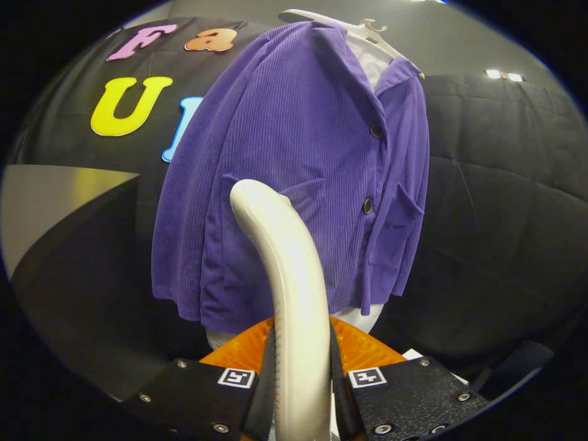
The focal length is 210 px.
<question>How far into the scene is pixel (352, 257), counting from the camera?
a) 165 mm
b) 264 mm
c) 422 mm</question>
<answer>b</answer>
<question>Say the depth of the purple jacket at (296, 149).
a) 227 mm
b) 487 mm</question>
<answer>a</answer>
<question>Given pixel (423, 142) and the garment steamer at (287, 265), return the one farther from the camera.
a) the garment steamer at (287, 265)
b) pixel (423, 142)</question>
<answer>b</answer>
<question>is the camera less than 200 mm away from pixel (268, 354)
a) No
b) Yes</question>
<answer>b</answer>
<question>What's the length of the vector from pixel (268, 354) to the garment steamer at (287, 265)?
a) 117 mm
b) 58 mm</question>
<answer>b</answer>
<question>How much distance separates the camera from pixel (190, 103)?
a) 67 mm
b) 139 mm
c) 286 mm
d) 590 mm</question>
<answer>d</answer>
